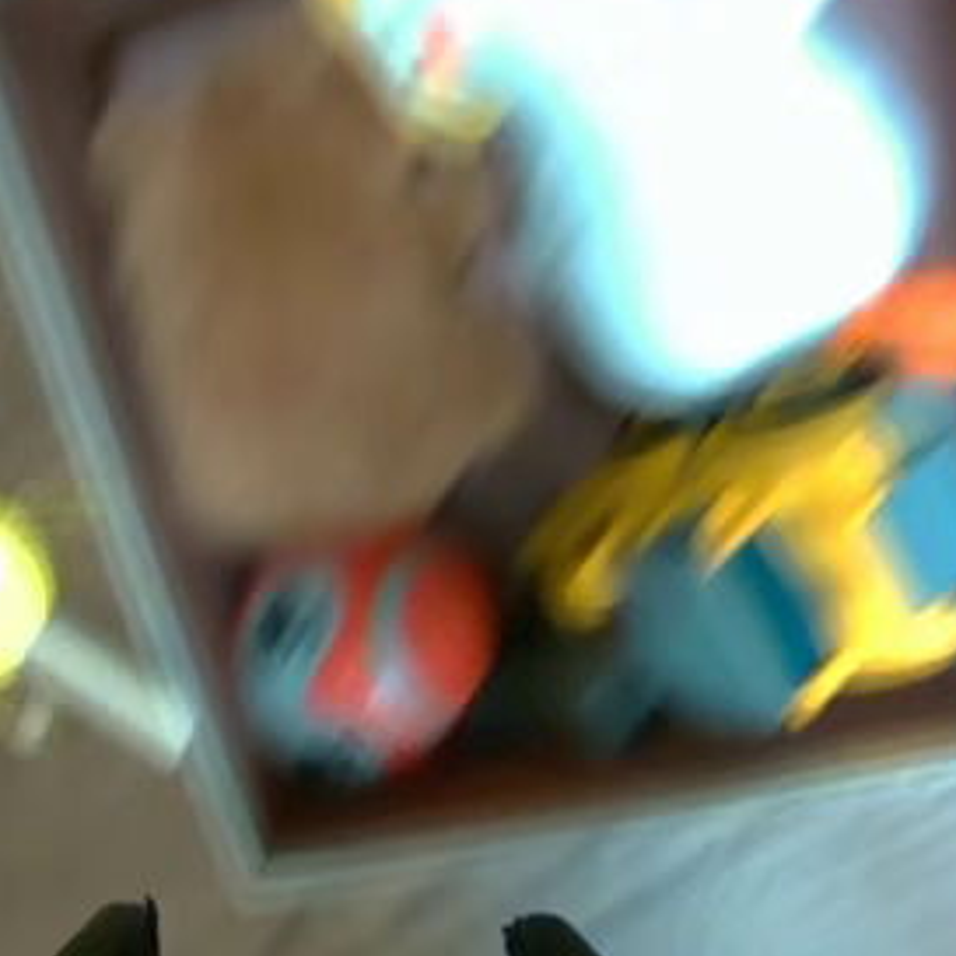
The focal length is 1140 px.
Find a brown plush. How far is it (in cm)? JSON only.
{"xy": [337, 372], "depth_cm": 22.2}
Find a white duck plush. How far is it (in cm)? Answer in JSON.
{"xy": [726, 194], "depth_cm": 21.6}
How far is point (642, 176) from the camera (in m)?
0.217
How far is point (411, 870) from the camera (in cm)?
34.4
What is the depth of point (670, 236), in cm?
22.2
